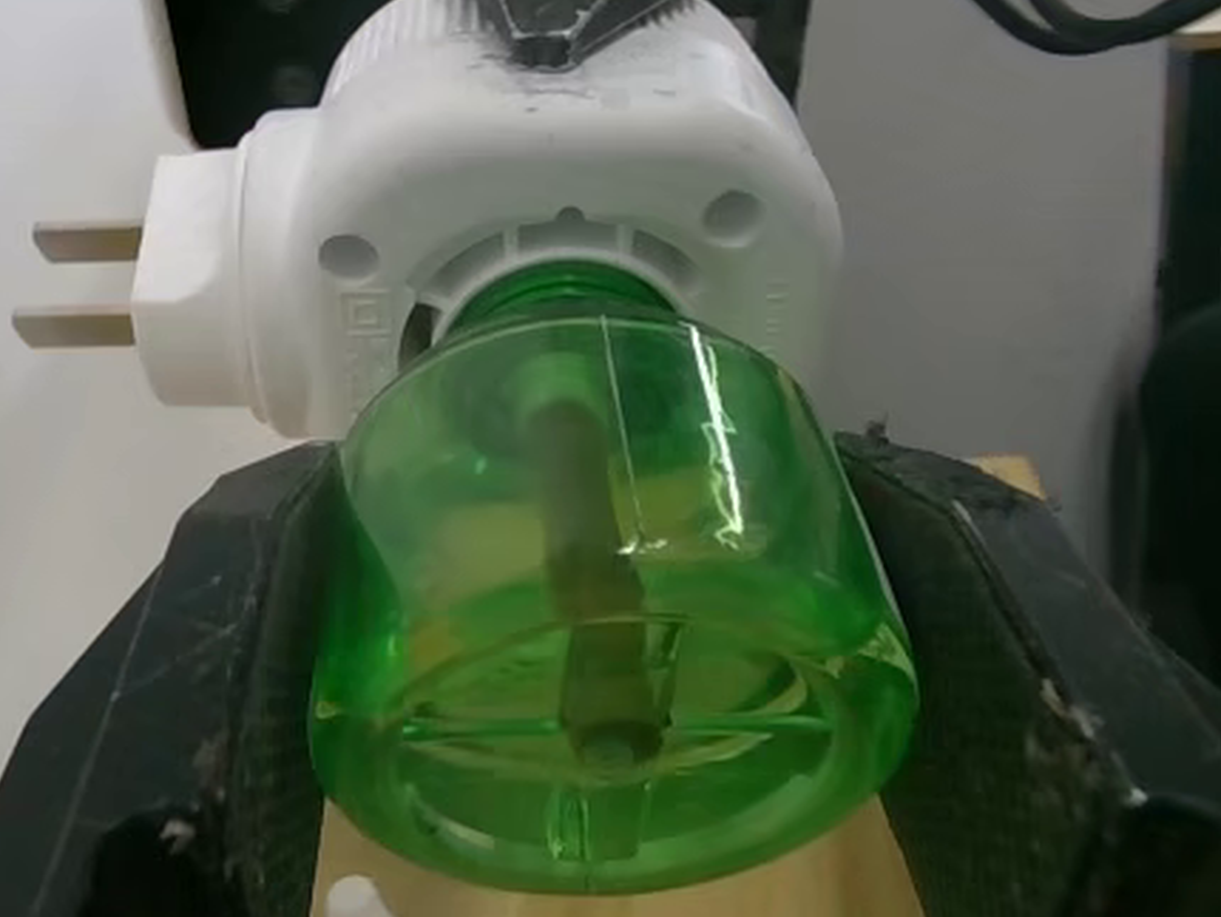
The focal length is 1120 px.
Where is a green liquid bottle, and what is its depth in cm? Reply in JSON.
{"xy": [617, 654], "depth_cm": 7.3}
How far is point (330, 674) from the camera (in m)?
0.077
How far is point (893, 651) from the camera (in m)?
0.072
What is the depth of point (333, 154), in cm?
10.3
